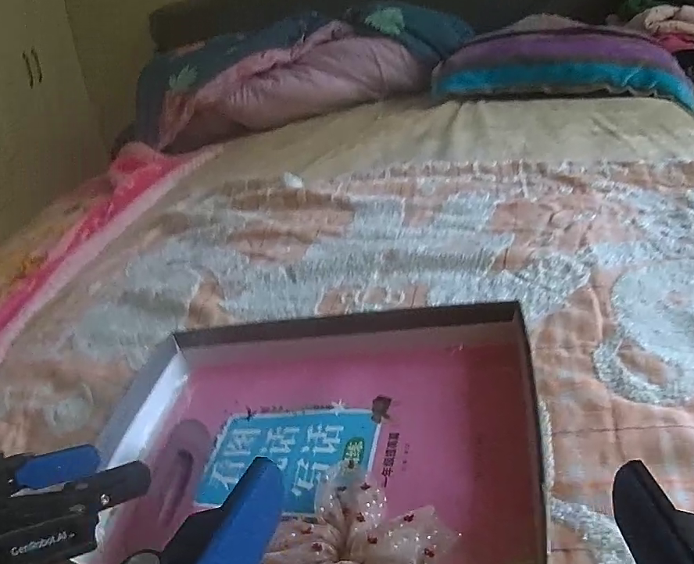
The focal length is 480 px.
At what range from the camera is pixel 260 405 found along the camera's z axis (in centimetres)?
35.5

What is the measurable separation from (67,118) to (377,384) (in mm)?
2910

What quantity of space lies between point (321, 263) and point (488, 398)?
26.6 centimetres

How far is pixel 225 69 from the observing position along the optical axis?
4.009ft

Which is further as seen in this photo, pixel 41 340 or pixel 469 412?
pixel 41 340

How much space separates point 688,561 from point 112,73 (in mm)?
3086

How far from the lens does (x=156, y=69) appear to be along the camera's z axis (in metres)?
1.34

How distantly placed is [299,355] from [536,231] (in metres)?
0.28

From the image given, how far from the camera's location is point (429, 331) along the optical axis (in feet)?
1.14

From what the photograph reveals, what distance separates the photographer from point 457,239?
496 mm

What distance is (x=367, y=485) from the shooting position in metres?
0.24

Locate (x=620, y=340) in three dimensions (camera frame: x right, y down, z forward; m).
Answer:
(0.197, 0.040, 0.305)

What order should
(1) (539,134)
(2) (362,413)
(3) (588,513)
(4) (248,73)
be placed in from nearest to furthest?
(3) (588,513) < (2) (362,413) < (1) (539,134) < (4) (248,73)

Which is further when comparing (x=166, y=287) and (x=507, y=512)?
(x=166, y=287)

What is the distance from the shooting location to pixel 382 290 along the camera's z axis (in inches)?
17.56

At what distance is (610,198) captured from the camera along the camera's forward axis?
50.4 cm

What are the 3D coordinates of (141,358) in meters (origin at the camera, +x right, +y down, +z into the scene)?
(-0.215, 0.071, 0.458)

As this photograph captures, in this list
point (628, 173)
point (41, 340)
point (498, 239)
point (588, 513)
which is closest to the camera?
point (588, 513)

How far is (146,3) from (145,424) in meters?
2.63

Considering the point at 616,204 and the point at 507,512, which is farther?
the point at 616,204

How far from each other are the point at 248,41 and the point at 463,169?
966 mm

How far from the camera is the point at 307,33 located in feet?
4.25

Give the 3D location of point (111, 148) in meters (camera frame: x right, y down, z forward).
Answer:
(-1.528, -0.870, 2.721)
